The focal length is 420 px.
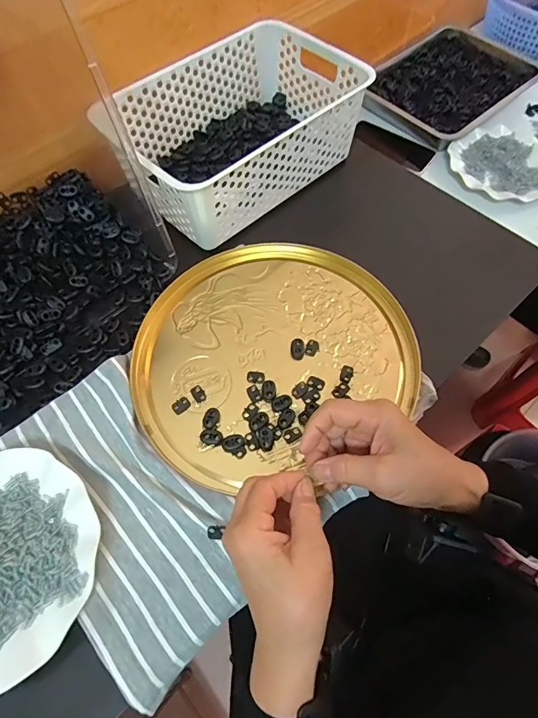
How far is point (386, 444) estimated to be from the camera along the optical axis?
31.6 cm

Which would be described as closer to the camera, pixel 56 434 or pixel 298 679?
pixel 298 679

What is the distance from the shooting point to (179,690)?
0.892 m

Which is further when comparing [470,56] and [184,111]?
[470,56]

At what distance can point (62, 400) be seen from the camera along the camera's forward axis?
436mm

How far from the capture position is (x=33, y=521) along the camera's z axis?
1.231 feet

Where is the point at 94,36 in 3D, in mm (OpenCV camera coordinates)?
(-192, -356, 465)

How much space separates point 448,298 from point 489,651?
461 millimetres

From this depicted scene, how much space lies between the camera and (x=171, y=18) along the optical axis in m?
0.507

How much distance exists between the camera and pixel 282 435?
41.5 cm

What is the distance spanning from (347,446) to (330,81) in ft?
1.658

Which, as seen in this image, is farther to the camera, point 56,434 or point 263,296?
point 263,296

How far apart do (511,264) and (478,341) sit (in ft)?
0.445

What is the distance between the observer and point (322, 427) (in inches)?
12.99

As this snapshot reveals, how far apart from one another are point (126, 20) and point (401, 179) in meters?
0.395

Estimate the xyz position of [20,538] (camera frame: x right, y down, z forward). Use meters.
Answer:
(-0.216, 0.156, 0.366)

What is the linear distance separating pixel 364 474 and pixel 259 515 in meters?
0.081

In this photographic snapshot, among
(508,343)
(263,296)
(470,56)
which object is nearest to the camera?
(263,296)

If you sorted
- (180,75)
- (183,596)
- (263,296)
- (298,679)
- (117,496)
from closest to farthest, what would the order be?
(298,679) → (183,596) → (117,496) → (263,296) → (180,75)

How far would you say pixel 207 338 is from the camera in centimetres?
46.8

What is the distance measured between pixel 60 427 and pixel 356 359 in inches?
12.35

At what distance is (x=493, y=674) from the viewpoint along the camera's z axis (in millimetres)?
380

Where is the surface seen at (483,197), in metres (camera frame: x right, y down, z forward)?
(0.361, -0.272, 0.708)
